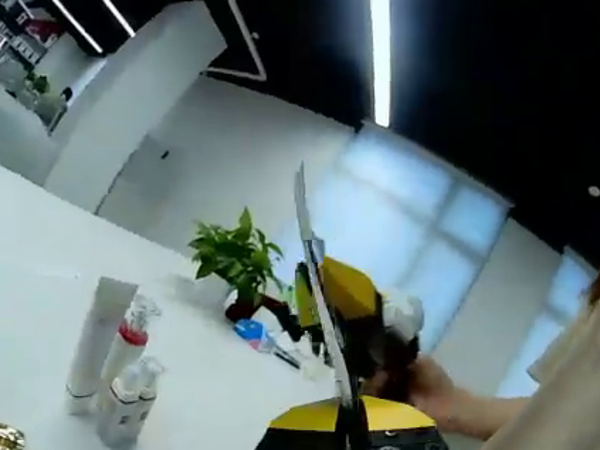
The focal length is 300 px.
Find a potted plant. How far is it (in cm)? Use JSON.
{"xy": [237, 254], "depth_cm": 104.7}
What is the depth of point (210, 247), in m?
1.004
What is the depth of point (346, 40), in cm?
200.1
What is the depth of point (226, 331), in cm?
94.1
